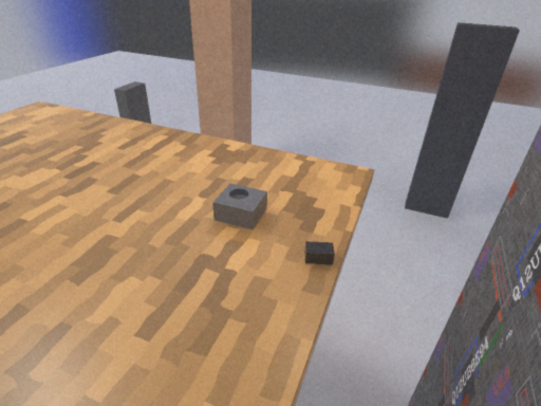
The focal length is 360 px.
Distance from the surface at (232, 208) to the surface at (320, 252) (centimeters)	18.2
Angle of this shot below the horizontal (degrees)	34
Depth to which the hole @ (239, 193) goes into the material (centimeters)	1.3
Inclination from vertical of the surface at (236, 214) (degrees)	1
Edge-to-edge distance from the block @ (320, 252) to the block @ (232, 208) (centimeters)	10.8
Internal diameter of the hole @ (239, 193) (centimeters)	3.8
